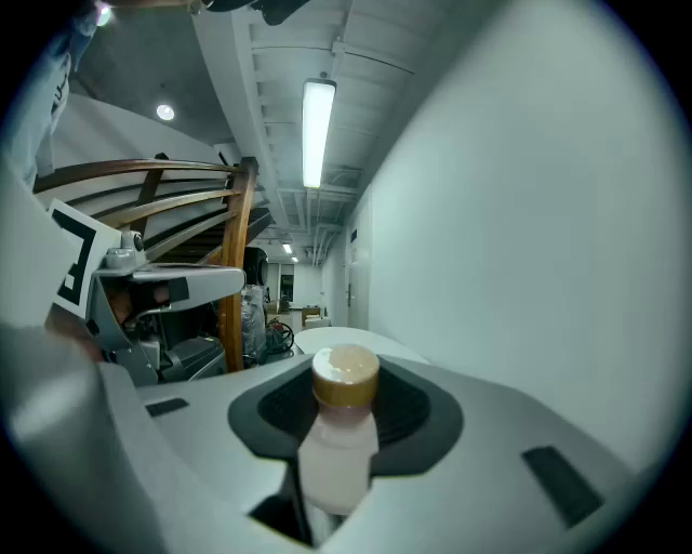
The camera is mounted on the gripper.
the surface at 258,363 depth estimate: 52.1 in
